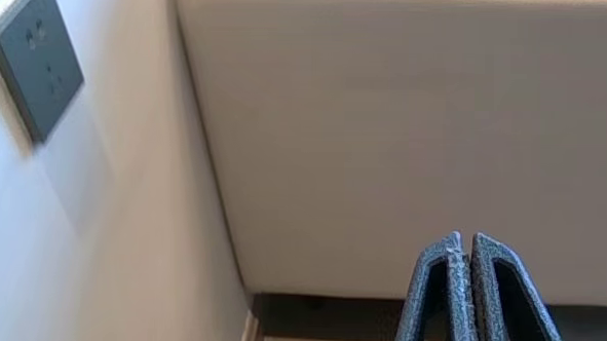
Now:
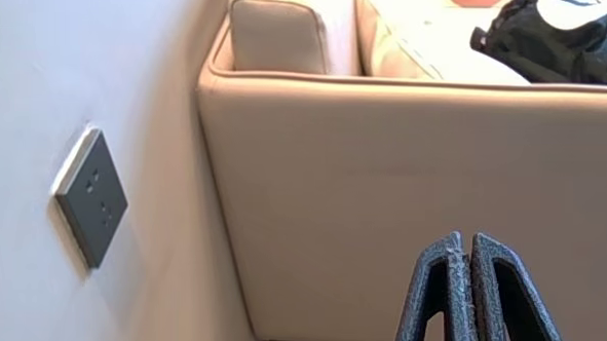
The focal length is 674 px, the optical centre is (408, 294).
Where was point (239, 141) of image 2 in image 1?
[223, 48]
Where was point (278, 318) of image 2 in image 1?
[269, 266]
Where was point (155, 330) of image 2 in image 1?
[122, 243]
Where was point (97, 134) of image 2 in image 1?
out of view
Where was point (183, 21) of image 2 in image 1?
out of view
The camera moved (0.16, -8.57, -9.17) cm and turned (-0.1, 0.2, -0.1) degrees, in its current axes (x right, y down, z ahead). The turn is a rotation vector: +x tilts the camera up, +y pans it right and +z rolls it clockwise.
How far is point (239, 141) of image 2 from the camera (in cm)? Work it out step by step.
Same point in image 1: (223, 48)
Lens distortion: small
With the camera's turn undone = (223, 48) rotated by (0.1, -0.2, 0.1) degrees = (221, 46)
Parallax in y = 46 − 141 = -95 px
Pixels from centre = 46 − 294 = -248 px
Depth = (focal length × move down − pixels from centre × move ahead) ÷ parallax = (674 × (-8.57) − (-248) × (-9.17)) ÷ (-95) = (-5776.18 − 2274.16) ÷ (-95) = -8050.34 ÷ (-95) = 84.7 cm
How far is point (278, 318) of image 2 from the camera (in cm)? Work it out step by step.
Same point in image 1: (269, 266)
Lens distortion: small
With the camera's turn undone = (269, 266) rotated by (0.1, -0.2, 0.1) degrees = (267, 265)
Parallax in y = 265 − 318 = -53 px
Pixels from centre = 265 − 294 = -29 px
Depth = (focal length × move down − pixels from centre × move ahead) ÷ parallax = (674 × (-8.57) − (-29) × (-9.17)) ÷ (-53) = (-5776.18 − 265.93) ÷ (-53) = -6042.11 ÷ (-53) = 114.0 cm
